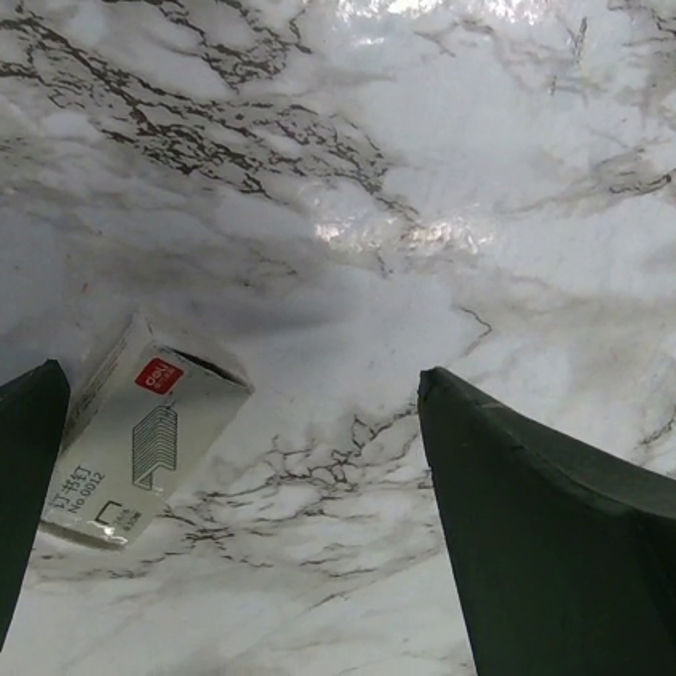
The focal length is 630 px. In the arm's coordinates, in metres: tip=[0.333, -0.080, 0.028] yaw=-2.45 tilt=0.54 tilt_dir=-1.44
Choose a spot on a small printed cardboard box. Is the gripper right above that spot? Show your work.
Small printed cardboard box: at (168, 389)
Spot straight below the gripper: (239, 378)
Error right in the image ≈ -0.017 m
Error up in the image ≈ 0.003 m
Image right, in the arm's axes = (cos(yaw), sin(yaw)) = (cos(-2.45), sin(-2.45)) = (-0.770, -0.638)
Image up, in the arm's axes = (-sin(yaw), cos(yaw)) = (0.638, -0.770)
Move = error right × image right + error up × image up = -0.017 × (-0.770, -0.638) + 0.003 × (0.638, -0.770) = (0.015, 0.009) m
New position = tip + move = (0.333, -0.080) + (0.015, 0.009) = (0.348, -0.071) m
Distance to move = √(0.015² + 0.009²) = 0.017 m
Lined up (within 0.02 m)? 0.017 < 0.02, so yes
